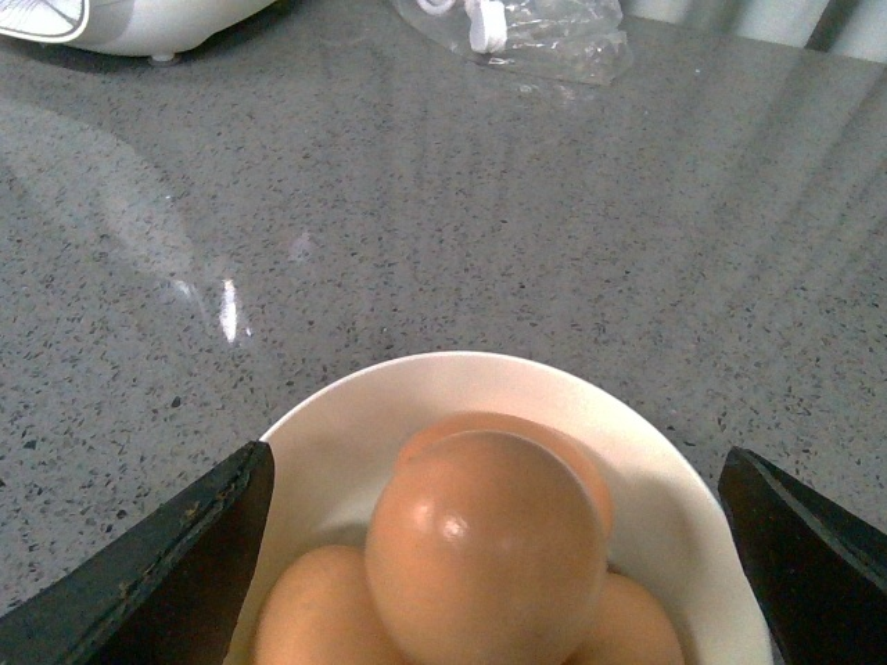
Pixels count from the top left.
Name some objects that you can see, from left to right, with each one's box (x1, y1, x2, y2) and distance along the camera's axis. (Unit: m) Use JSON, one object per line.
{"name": "white bowl", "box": [225, 352, 773, 665], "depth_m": 0.138}
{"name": "brown egg", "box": [252, 546, 406, 665], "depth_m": 0.109}
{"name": "brown egg", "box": [366, 431, 606, 665], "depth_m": 0.084}
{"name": "clear plastic bag", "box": [389, 0, 632, 85], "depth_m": 0.356}
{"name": "brown egg", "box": [395, 411, 614, 538], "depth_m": 0.135}
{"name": "brown egg", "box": [564, 574, 685, 665], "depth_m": 0.109}

